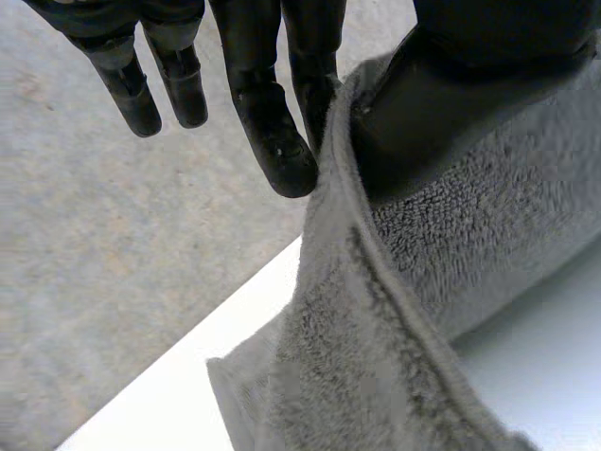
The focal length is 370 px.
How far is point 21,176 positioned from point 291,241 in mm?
406

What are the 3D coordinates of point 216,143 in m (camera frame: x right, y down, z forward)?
(-0.137, -0.133, 0.604)

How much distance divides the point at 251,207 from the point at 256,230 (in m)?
0.04

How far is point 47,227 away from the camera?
0.51 meters

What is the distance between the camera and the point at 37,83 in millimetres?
501

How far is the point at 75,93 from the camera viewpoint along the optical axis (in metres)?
0.52

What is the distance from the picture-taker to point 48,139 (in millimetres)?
507

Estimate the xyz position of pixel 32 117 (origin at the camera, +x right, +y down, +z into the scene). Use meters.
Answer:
(-0.361, -0.146, 0.499)

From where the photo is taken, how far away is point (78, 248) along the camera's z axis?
0.52m

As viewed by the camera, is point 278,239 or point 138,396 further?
point 278,239

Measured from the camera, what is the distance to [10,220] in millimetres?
489

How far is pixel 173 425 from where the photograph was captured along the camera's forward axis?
1.351 ft

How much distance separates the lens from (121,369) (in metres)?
0.54

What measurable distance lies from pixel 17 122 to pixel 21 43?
106mm

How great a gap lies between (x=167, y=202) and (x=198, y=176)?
0.06 metres

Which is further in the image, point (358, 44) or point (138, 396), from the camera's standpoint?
point (358, 44)

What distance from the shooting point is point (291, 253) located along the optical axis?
623 millimetres

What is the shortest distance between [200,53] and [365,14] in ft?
1.14

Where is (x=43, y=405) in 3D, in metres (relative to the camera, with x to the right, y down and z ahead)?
(-0.354, 0.248, 0.504)

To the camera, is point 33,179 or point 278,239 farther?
point 278,239

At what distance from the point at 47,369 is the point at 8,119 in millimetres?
340
